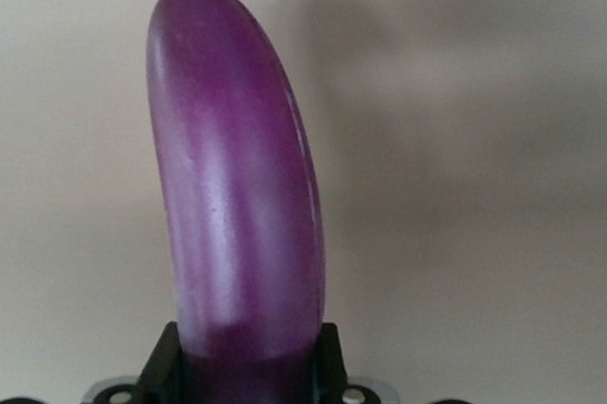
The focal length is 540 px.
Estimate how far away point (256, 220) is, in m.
0.123
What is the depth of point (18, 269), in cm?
32.1
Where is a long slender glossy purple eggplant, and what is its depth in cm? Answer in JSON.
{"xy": [231, 146], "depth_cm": 12.0}
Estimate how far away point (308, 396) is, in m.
0.136
